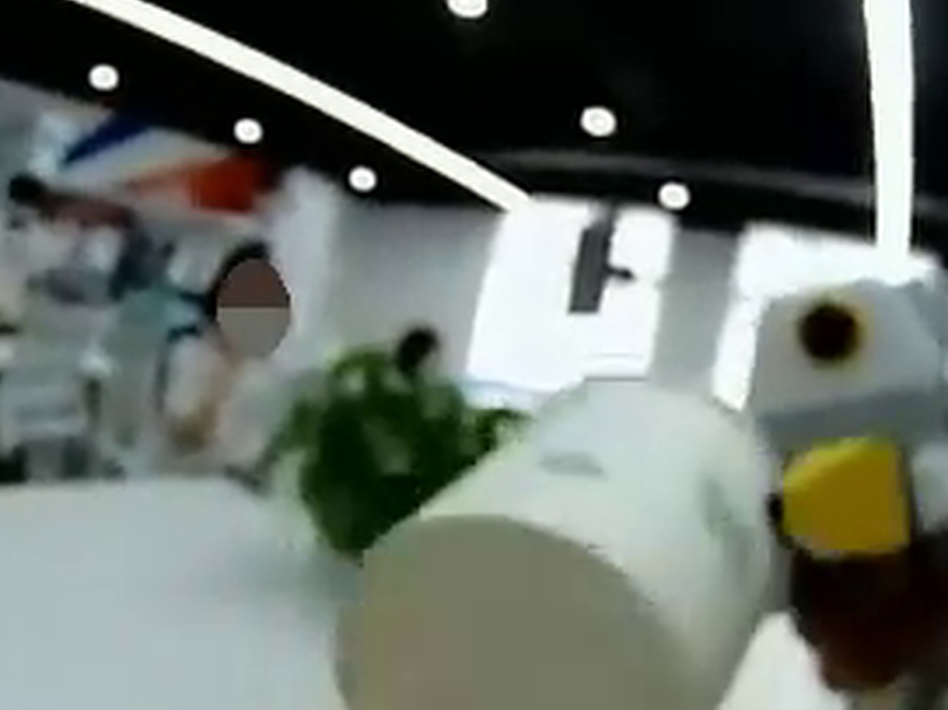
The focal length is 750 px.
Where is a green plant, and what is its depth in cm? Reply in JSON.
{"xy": [376, 438], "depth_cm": 82.0}
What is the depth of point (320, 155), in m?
6.21
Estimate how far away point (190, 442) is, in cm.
174.8
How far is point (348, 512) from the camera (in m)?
0.87
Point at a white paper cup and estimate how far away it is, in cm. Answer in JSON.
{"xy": [547, 631], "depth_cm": 9.3}
